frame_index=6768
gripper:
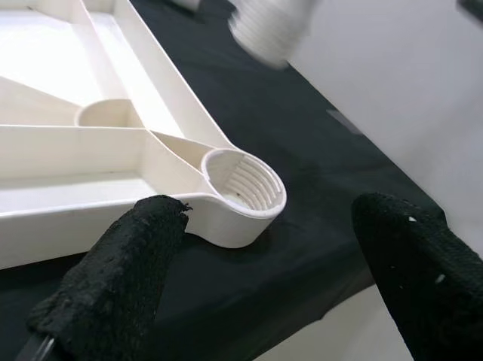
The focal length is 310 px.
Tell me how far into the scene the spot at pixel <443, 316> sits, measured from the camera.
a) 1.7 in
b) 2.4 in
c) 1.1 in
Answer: b) 2.4 in
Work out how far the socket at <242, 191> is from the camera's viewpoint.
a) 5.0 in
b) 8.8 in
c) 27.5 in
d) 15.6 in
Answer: b) 8.8 in
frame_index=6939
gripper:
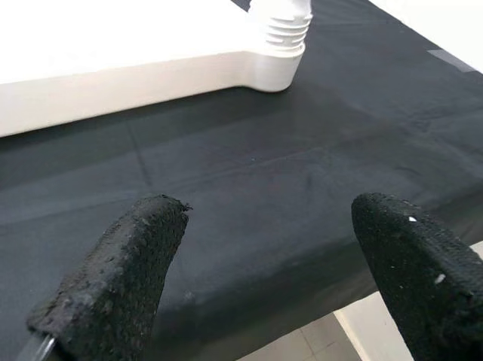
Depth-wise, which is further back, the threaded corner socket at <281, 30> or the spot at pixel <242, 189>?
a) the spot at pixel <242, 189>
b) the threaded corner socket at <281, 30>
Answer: b) the threaded corner socket at <281, 30>
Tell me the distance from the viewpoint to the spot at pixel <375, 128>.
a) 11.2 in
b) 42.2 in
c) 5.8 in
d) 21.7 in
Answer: a) 11.2 in
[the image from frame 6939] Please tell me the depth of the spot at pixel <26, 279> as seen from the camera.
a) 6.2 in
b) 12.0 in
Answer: a) 6.2 in
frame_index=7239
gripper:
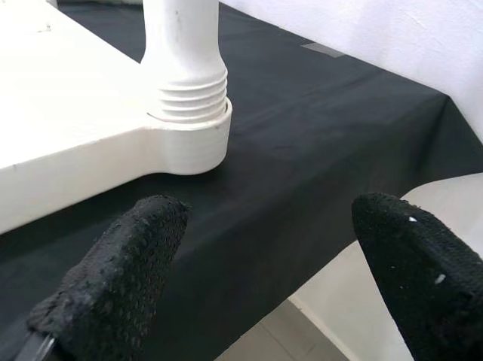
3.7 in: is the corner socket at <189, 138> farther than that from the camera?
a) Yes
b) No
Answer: a) Yes
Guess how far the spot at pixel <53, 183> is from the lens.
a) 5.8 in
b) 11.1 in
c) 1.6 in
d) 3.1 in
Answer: a) 5.8 in
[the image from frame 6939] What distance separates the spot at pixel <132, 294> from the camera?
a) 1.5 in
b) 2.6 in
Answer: b) 2.6 in
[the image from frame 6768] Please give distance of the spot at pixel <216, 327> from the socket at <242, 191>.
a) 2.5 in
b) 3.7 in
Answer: b) 3.7 in
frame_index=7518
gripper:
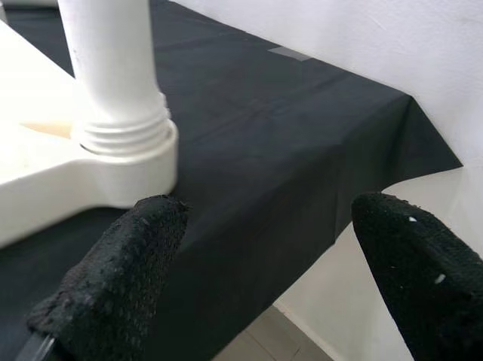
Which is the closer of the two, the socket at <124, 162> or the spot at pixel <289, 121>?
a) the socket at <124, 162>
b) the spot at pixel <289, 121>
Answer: a) the socket at <124, 162>
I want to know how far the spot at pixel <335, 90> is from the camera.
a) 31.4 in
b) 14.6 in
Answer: b) 14.6 in
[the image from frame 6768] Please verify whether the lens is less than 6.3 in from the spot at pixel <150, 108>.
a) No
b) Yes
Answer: a) No
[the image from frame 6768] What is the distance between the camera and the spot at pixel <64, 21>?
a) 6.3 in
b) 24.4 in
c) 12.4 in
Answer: c) 12.4 in
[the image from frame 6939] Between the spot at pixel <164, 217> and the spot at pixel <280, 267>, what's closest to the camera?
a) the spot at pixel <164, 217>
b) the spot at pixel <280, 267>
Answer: a) the spot at pixel <164, 217>
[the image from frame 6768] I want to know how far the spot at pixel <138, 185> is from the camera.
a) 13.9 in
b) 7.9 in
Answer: b) 7.9 in
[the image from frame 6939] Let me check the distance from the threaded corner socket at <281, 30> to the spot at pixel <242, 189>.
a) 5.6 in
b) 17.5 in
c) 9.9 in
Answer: a) 5.6 in
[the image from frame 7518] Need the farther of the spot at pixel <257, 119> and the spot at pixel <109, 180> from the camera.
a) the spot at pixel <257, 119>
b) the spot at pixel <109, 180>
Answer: a) the spot at pixel <257, 119>
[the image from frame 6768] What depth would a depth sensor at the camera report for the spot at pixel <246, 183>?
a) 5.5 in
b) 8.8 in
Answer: b) 8.8 in
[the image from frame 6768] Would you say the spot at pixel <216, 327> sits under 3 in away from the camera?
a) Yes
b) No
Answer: b) No
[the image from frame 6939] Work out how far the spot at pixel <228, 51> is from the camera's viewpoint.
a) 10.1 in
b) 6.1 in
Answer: a) 10.1 in
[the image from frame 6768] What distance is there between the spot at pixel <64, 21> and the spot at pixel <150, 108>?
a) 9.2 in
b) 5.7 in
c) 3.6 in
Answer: b) 5.7 in
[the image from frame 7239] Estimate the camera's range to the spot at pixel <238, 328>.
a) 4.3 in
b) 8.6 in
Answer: b) 8.6 in
